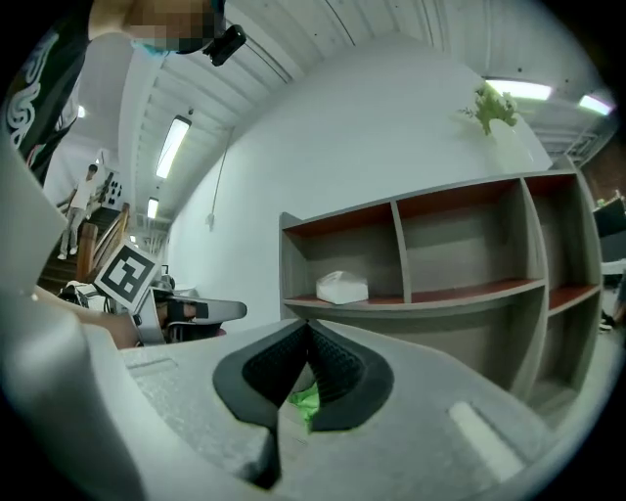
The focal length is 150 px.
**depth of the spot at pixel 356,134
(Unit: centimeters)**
Roughly 48.3 centimeters

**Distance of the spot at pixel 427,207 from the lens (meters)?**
Roughly 0.297 meters

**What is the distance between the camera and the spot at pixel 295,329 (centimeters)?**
Roughly 8.9 centimeters

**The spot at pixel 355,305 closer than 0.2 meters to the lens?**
No

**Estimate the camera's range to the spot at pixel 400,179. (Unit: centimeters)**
Roughly 38.5 centimeters

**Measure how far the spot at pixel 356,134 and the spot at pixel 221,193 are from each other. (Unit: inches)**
Roughly 43.5 inches

